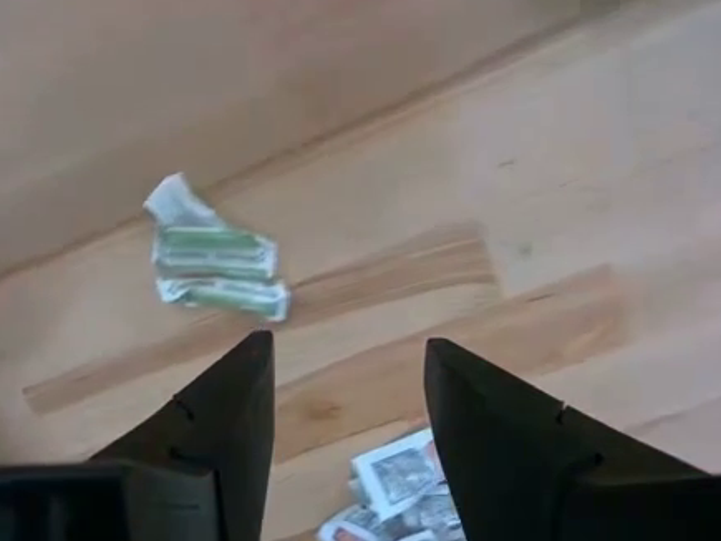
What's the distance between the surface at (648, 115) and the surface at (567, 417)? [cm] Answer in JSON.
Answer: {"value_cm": 20.0}
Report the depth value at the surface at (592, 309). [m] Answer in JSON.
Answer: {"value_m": 0.257}
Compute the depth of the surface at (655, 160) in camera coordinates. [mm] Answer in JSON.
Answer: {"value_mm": 238}
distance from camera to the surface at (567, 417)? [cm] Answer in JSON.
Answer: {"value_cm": 7.5}
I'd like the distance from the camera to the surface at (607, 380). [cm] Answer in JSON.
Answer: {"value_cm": 26.9}
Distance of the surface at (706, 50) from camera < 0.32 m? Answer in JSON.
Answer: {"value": true}
